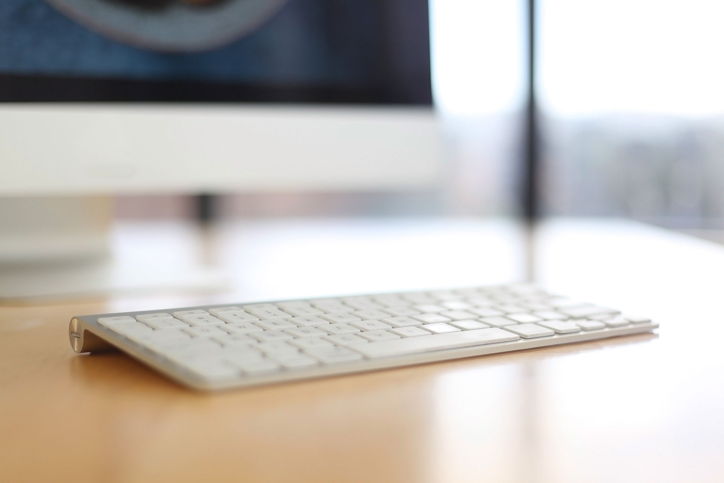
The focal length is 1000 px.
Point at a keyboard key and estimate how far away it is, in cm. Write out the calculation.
Pixel: (434, 342)
Endpoints: (354, 349), (517, 336)
Span in the image = √((517 - 354)² + (349 - 336)²) = 164 px
Physical span ≈ 8.1 cm
Distance = focal length · physical span / span in the image = 1000 · 8.1 / 164 = 49.4 cm
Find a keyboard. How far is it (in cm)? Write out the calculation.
Pixel: (343, 331)
Endpoints: (74, 349), (656, 323)
Span in the image = √((656 - 74)² + (349 - 323)²) = 583 px
Physical span ≈ 29.4 cm
Distance = focal length · physical span / span in the image = 1000 · 29.4 / 583 = 50.4 cm
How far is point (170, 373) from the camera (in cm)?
44.8
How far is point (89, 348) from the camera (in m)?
0.512
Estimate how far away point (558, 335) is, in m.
0.539
